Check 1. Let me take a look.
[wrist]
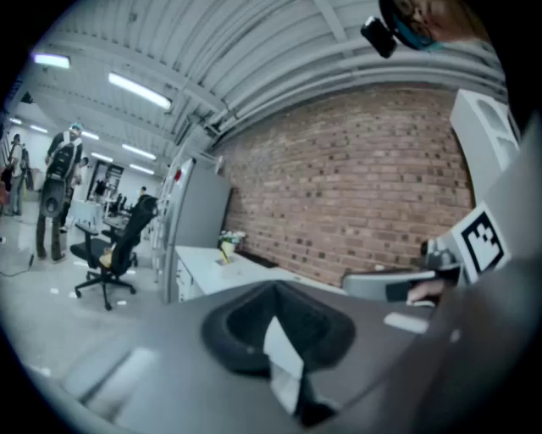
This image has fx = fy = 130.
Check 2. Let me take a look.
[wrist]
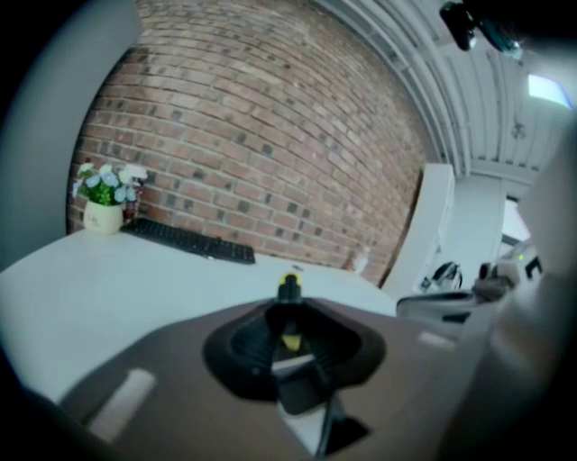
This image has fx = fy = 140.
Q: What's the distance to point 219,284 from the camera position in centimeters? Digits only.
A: 27.4
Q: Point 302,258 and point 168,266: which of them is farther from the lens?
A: point 302,258
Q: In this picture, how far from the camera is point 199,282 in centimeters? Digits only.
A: 25.1
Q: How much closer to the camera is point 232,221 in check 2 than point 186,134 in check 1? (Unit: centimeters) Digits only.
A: 162.1
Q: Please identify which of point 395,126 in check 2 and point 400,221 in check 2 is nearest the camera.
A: point 395,126 in check 2
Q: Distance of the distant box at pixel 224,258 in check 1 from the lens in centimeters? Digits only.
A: 61.0
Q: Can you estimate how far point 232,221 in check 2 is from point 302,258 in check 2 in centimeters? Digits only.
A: 36.9
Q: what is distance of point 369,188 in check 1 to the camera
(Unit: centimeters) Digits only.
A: 64.8
